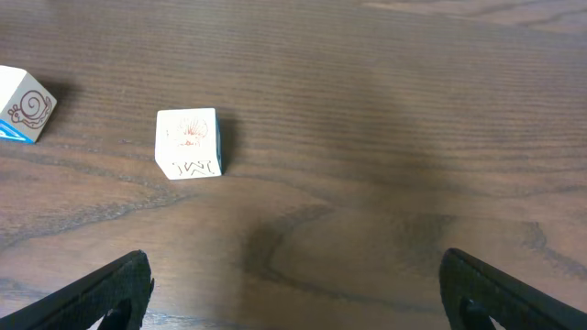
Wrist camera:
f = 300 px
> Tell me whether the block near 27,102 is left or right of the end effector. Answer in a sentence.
Relative to the end effector, the block near 27,102 falls on the left.
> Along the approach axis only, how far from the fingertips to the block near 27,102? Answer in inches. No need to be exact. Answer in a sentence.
For the fingertips to be even with the block near 27,102, the arm must advance 3 inches.
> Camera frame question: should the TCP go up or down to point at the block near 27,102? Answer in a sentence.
In image space, the end effector points at the block near 27,102 after moving up.
